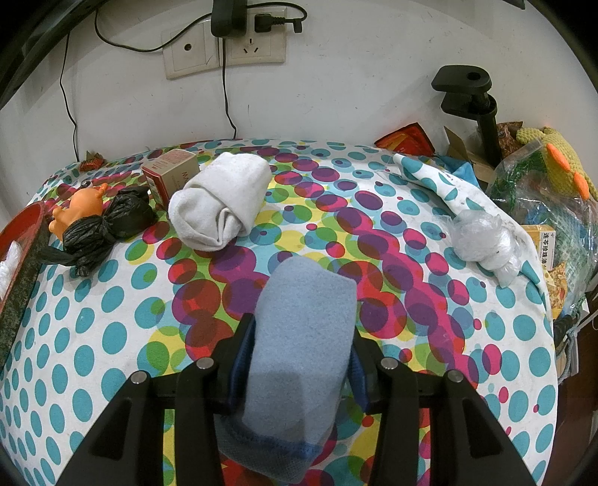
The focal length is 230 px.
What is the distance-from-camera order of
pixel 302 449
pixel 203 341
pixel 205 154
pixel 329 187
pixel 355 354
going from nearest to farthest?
pixel 302 449, pixel 355 354, pixel 203 341, pixel 329 187, pixel 205 154

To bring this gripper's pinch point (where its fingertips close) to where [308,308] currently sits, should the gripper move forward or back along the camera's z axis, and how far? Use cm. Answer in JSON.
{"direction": "back", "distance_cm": 4.0}

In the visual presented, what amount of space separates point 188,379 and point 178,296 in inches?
3.41

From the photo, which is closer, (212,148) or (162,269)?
(162,269)

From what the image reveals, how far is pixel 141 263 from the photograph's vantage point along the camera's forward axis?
6.13 inches

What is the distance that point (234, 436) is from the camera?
2.48 inches

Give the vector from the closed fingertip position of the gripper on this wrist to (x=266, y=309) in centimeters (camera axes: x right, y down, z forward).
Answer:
(-1.3, -1.5, -3.5)

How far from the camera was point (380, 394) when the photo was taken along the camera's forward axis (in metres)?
0.063

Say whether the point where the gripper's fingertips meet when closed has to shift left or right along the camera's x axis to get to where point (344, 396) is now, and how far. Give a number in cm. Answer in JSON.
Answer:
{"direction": "right", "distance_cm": 2.4}

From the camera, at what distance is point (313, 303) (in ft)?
0.297

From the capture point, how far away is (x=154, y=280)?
146 mm

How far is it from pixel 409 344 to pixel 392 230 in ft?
0.322

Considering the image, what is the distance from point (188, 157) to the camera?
17.6cm

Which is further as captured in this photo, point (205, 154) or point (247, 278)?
point (205, 154)

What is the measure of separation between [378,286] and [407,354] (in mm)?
49

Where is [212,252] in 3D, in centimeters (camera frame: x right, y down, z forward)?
(-6.1, -0.5, 16.3)

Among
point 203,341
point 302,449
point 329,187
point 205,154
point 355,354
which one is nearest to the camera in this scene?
point 302,449

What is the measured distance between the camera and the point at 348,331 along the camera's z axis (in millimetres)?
88

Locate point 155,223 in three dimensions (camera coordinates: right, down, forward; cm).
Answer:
(-13.1, -3.2, 18.5)

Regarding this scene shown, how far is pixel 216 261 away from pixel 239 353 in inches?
3.58

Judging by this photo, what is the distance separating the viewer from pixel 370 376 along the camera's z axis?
2.73 inches

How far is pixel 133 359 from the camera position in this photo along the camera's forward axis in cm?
10.7

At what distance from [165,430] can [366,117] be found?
378mm

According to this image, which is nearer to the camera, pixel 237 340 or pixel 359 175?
pixel 237 340

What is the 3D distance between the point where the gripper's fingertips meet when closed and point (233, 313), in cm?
3.8

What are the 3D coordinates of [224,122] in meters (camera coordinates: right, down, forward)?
(-0.102, -0.197, 0.278)

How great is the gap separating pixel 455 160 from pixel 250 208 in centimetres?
29.8
